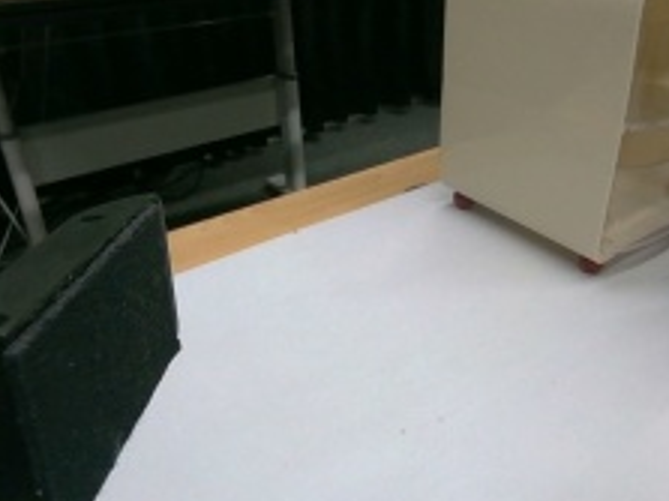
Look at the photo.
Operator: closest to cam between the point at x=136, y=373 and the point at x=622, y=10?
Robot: The point at x=136, y=373
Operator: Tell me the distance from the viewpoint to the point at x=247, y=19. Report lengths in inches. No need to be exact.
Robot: Around 85 in
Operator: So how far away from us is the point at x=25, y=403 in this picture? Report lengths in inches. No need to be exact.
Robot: Around 3 in
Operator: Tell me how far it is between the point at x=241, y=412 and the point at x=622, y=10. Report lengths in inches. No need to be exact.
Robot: Around 11 in
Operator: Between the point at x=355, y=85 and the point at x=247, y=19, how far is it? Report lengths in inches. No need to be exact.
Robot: Around 22 in
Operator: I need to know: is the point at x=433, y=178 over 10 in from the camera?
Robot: Yep
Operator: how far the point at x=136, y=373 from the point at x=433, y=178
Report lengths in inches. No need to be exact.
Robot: Around 21 in
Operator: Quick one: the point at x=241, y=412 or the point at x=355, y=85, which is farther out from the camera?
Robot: The point at x=355, y=85
